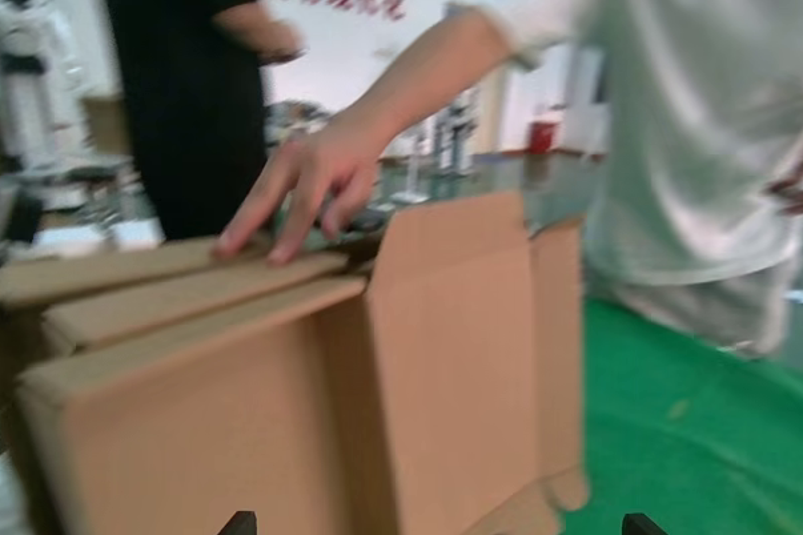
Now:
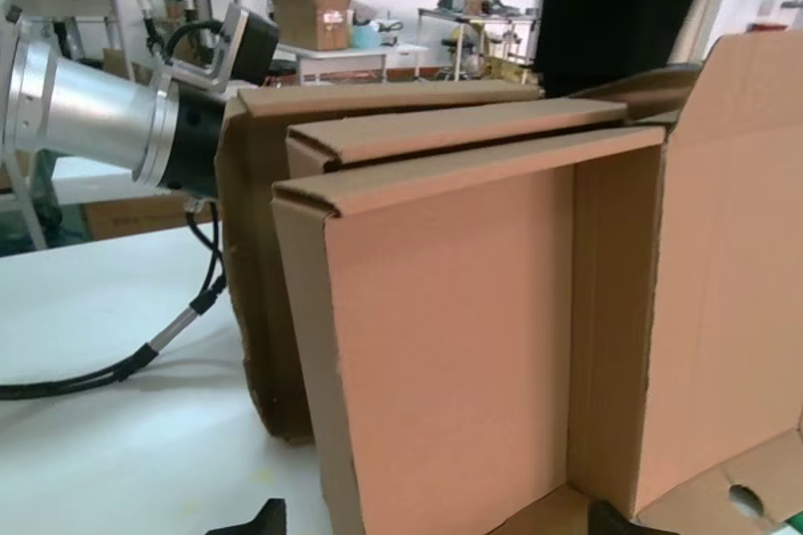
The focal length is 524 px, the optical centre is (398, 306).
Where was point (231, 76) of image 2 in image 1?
[3, 238]
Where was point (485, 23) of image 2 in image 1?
[309, 126]
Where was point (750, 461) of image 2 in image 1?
[504, 512]
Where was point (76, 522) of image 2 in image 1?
out of view
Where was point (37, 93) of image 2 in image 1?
out of view
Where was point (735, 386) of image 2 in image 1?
[476, 454]
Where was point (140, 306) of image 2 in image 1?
out of view
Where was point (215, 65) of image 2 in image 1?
out of view
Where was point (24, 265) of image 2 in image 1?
out of view
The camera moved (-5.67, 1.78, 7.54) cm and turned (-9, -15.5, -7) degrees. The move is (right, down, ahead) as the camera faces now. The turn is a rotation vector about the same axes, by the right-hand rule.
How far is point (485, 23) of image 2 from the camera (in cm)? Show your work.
Match in image 1: (309, 126)
Lens distortion: small
With the camera's turn undone = (309, 126) rotated by (9, 15.5, 7) degrees = (480, 27)
Disparity in x = 480 - 485 = -5 px, too small to triangulate
Estimated depth ≈ 398.4 cm
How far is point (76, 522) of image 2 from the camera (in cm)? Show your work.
Match in image 1: out of view, so can't triangulate
Estimated depth ≈ 32.6 cm
